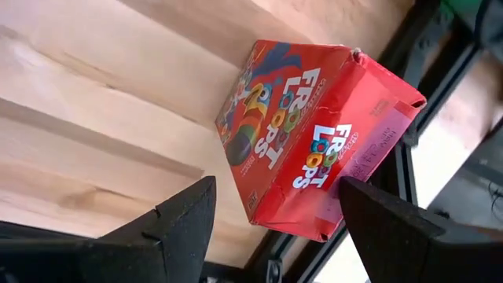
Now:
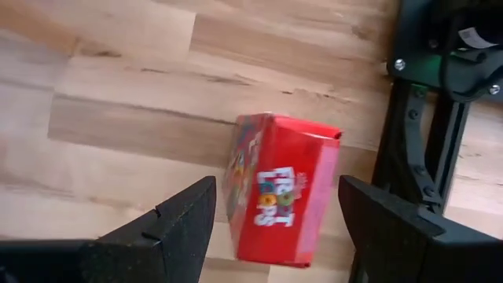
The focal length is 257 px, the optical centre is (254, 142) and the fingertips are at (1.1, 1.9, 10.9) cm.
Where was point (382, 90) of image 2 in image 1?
[401, 6]
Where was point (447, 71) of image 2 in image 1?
[489, 8]
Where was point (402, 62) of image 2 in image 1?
out of view
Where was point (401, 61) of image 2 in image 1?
out of view
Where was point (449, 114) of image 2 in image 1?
[458, 55]
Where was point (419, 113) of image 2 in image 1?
[430, 45]
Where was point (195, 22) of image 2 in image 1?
out of view
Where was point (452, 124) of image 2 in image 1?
[457, 66]
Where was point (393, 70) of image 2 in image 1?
out of view
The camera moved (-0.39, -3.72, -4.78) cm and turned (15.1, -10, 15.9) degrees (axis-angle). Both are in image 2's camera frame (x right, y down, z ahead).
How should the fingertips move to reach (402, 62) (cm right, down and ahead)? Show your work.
Same point in image 1: out of view, so can't triangulate
Depth by eye ≈ 22.9 cm
Right of the camera = (x − centre x) × depth ÷ focal length = (402 − 254) × 22.9 ÷ 257 = 13.2 cm
Down from the camera = (y − centre y) × depth ÷ focal length = (62 − 142) × 22.9 ÷ 257 = -7.1 cm
Offset = (right, down, depth) − fingertips = (13.2, -7.1, 22.9) − (1.1, 1.9, 10.9) = (12.1, -9.0, 12.0) cm
Between the fingers? no
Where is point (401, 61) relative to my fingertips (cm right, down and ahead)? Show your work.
Same point in image 1: out of view, so can't triangulate
Depth by eye ≈ 22.9 cm
Right of the camera = (x − centre x) × depth ÷ focal length = (401 − 254) × 22.9 ÷ 257 = 13.1 cm
Down from the camera = (y − centre y) × depth ÷ focal length = (61 − 142) × 22.9 ÷ 257 = -7.2 cm
Offset = (right, down, depth) − fingertips = (13.1, -7.2, 22.9) − (1.1, 1.9, 10.9) = (12.0, -9.1, 12.0) cm
Between the fingers? no
